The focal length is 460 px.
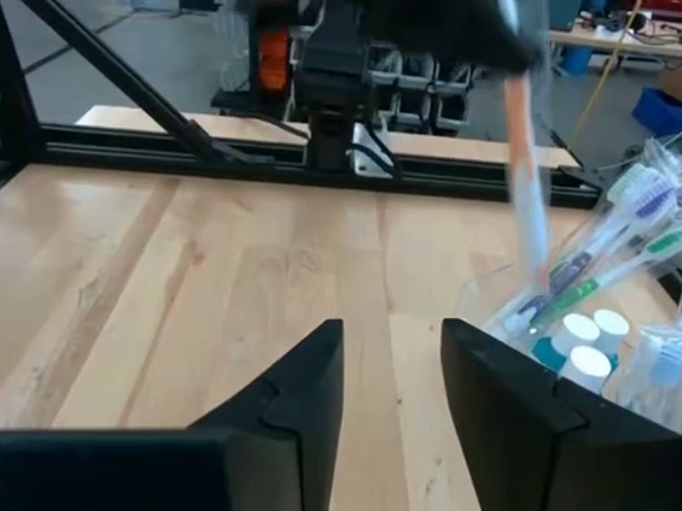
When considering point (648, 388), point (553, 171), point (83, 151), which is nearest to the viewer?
point (648, 388)

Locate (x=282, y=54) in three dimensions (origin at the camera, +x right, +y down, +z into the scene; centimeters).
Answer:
(-30.5, -104.4, 238.0)

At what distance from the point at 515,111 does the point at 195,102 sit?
8.594 ft

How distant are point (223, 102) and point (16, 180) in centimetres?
218.9

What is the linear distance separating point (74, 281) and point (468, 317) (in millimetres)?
353

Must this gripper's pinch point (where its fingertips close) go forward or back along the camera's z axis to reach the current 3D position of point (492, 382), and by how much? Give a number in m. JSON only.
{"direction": "back", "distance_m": 0.033}

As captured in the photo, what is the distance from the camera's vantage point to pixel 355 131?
60.2 centimetres

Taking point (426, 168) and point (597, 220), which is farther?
point (426, 168)

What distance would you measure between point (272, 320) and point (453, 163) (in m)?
0.351

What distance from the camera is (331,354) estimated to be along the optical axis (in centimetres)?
8.4

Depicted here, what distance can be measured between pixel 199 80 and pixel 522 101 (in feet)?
9.740

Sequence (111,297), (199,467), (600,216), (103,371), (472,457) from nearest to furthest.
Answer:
(199,467)
(472,457)
(600,216)
(103,371)
(111,297)

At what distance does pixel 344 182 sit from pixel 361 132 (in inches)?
3.28

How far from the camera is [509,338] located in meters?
0.330

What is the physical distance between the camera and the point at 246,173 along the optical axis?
0.561m

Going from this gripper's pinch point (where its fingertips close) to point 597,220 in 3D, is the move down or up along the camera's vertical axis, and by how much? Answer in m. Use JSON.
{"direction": "up", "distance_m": 0.042}

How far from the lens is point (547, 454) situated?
0.059 m

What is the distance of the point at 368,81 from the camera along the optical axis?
50.4 centimetres

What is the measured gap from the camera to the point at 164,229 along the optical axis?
47.7 cm

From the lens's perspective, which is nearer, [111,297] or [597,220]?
[597,220]

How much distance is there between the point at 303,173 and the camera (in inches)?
22.18

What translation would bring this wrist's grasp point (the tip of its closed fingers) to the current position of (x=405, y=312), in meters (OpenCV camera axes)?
(0.047, 0.033, 0.307)

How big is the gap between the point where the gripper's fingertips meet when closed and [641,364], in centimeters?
13.5

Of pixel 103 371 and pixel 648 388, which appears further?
pixel 103 371

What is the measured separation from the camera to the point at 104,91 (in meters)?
2.611

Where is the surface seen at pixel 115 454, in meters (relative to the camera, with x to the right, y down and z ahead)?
(-0.017, 0.015, 0.035)

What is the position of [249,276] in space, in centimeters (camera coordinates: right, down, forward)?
(-8.6, 1.9, 43.5)
